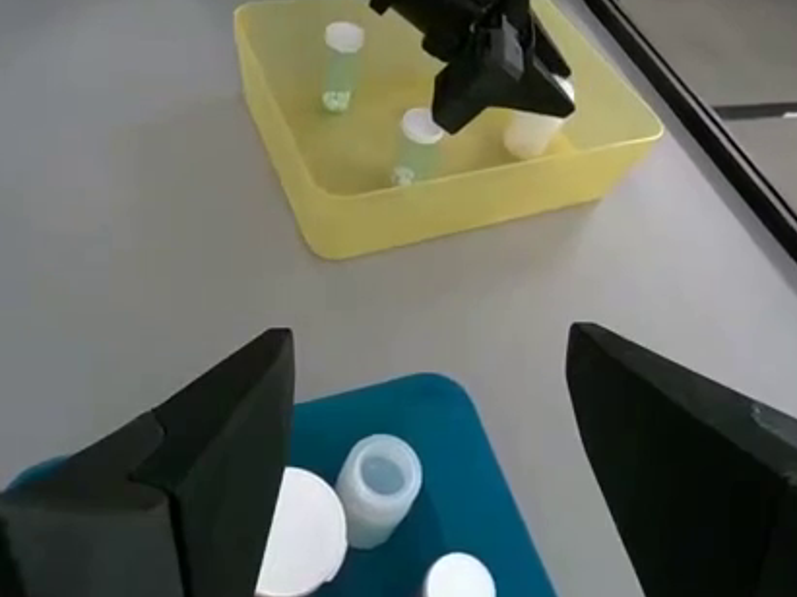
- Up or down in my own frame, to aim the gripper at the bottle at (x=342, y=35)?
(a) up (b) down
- a
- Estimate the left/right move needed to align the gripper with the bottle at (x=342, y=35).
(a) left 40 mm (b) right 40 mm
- a
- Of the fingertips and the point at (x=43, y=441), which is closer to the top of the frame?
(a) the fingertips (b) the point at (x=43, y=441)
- a
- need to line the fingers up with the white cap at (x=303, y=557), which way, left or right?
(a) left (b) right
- a
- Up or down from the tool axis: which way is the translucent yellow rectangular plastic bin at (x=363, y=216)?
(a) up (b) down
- b
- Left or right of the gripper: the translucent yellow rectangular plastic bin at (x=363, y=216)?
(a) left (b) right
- a
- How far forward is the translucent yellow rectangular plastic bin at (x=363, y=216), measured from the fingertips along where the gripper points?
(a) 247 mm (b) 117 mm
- a
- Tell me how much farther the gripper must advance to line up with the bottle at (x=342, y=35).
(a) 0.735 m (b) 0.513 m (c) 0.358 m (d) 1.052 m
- c
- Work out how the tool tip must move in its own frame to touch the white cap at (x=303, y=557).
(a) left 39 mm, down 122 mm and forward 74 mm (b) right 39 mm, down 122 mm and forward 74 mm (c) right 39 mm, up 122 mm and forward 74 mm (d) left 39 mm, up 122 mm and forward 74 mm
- a
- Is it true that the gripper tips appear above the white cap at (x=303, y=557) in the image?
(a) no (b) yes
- b
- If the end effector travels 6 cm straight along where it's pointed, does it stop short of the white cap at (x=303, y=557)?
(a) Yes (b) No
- a
